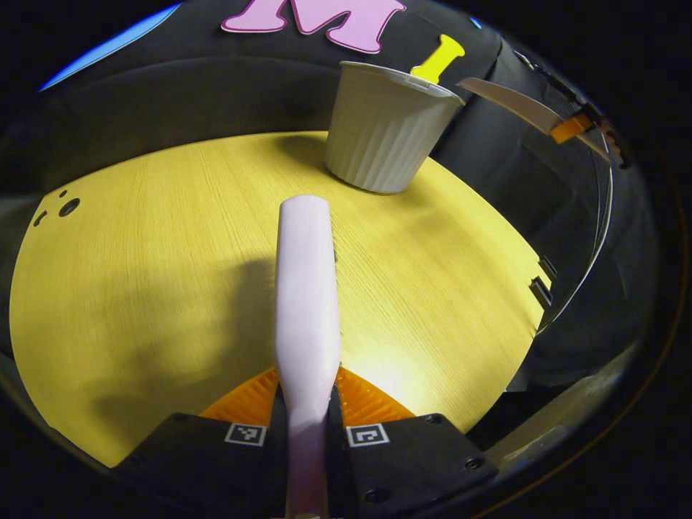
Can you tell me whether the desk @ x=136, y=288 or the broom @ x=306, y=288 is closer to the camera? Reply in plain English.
It's the broom.

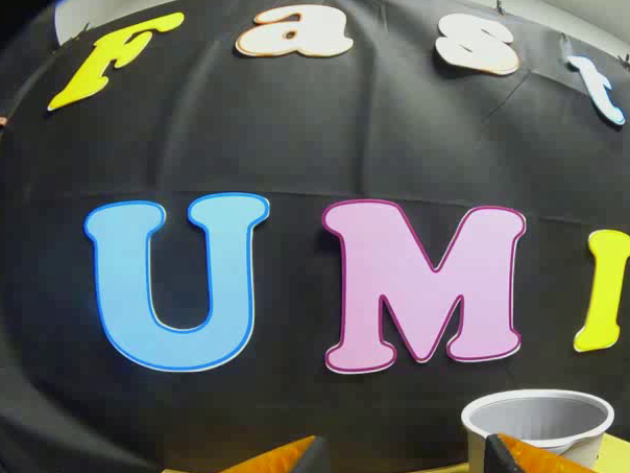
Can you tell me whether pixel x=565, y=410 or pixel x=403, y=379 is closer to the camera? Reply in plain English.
It's pixel x=565, y=410.

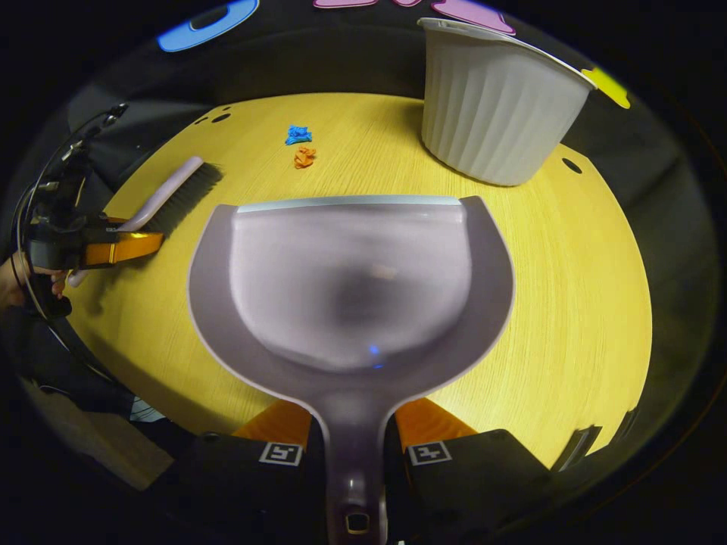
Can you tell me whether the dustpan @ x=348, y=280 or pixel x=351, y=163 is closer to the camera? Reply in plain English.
It's the dustpan @ x=348, y=280.

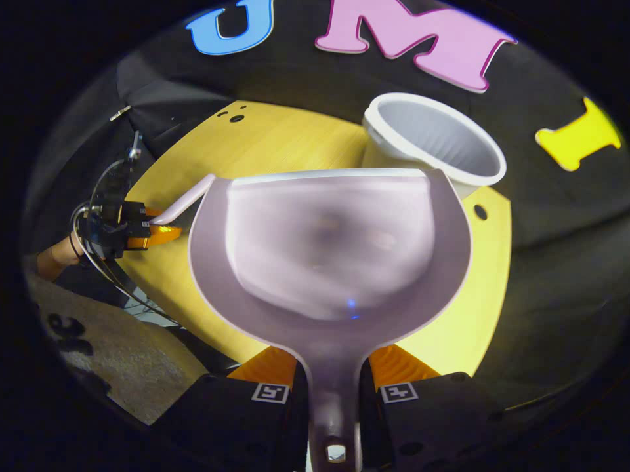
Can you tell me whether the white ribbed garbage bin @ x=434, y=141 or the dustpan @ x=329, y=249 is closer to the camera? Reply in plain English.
It's the dustpan.

